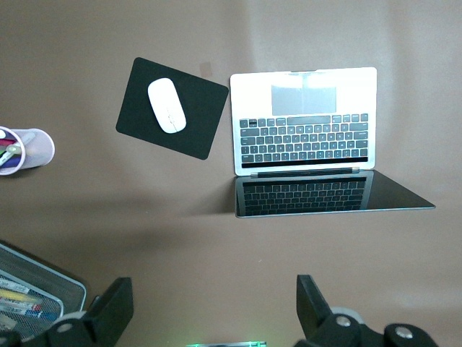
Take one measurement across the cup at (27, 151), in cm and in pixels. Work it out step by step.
True size ≈ 7.9 cm
Edges: (27, 129), (27, 168)
Size in pixels = 168 − 129 = 39 px
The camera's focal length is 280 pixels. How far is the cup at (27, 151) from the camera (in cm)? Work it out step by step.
Distance from the camera = focal length × true size ÷ size in pixels = 280 × 7.9 ÷ 39 = 56.7 cm
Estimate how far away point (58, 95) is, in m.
0.589
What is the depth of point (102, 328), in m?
0.117
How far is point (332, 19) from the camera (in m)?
0.563
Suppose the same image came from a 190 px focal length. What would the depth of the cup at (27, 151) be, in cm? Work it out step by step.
Distance from the camera = focal length × true size ÷ size in pixels = 190 × 7.9 ÷ 39 = 38.5 cm
